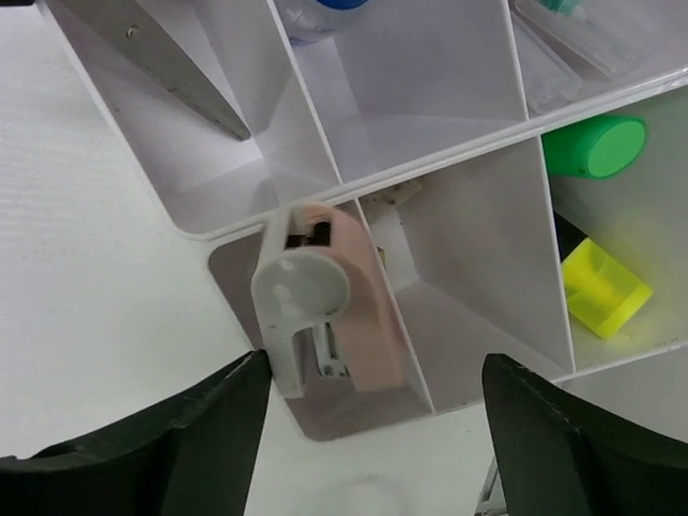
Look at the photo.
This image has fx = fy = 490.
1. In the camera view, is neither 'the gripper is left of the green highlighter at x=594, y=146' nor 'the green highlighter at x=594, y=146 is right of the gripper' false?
yes
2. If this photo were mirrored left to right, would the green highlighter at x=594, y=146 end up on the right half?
no
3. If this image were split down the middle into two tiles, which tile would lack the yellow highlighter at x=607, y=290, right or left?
left
